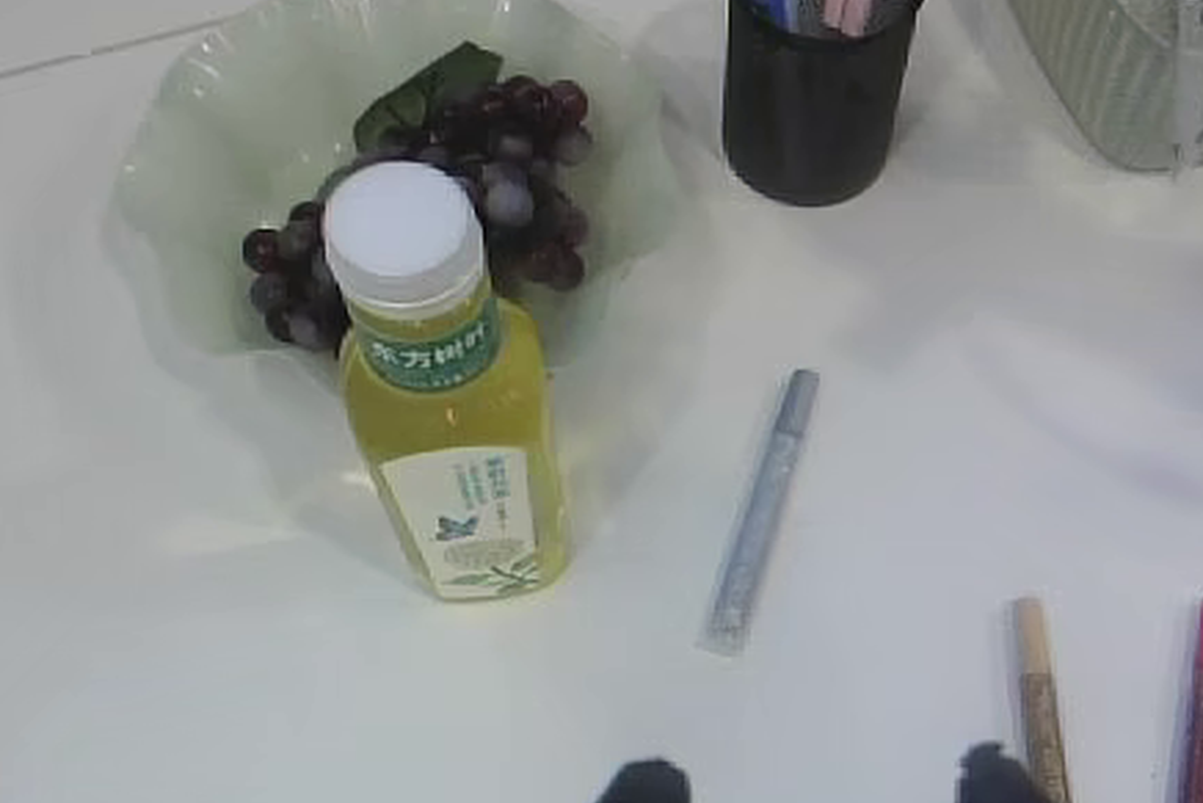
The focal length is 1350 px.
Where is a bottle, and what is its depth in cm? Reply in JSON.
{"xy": [445, 368], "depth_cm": 39.4}
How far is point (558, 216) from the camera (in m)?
0.55
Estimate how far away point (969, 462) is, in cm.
57.4
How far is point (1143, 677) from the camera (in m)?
0.54
